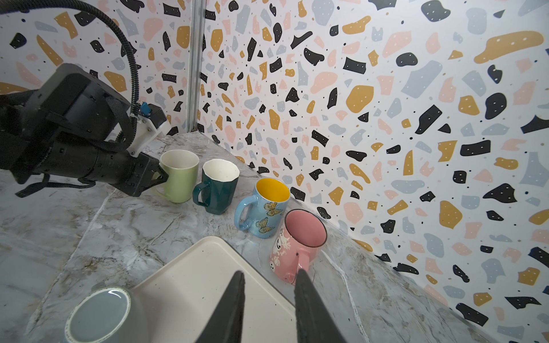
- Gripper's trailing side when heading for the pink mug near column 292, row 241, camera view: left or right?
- left
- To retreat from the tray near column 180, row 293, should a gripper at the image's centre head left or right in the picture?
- right
